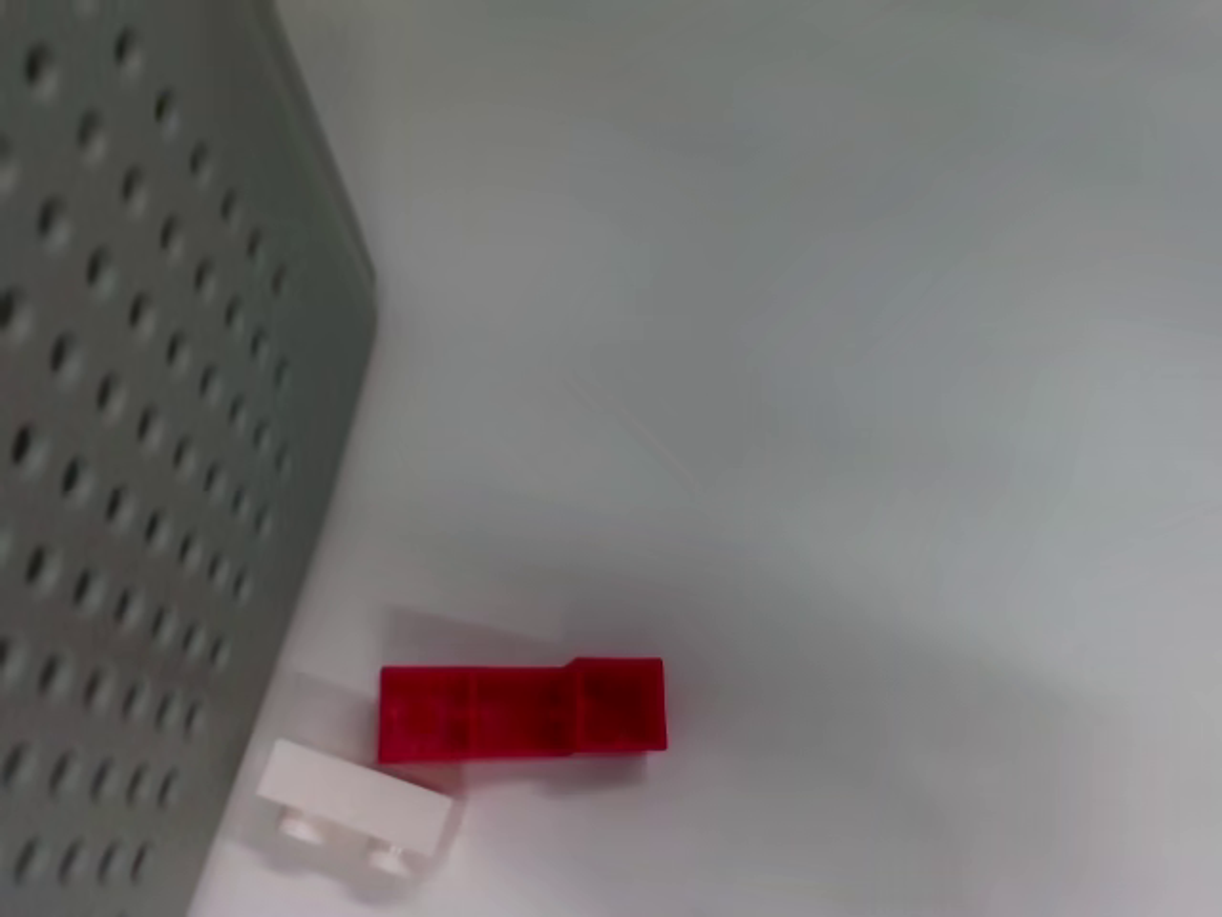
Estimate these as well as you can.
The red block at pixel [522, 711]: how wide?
1.5 cm
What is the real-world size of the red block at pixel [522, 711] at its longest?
4.7 cm
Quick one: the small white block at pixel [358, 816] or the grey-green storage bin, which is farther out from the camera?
The small white block
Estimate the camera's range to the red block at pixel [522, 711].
19.5 cm
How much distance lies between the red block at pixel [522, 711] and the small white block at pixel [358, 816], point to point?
3.1 cm
